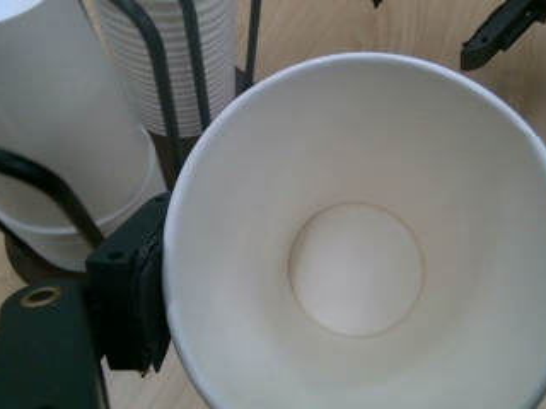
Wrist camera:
### Is a white paper cup visible?
Yes.

### I'd like the distance from the camera to the spot at pixel [371, 268]. A rough figure will do.
10 centimetres.

### camera to the spot at pixel [528, 254] longer than camera to the spot at pixel [38, 154]?
No.

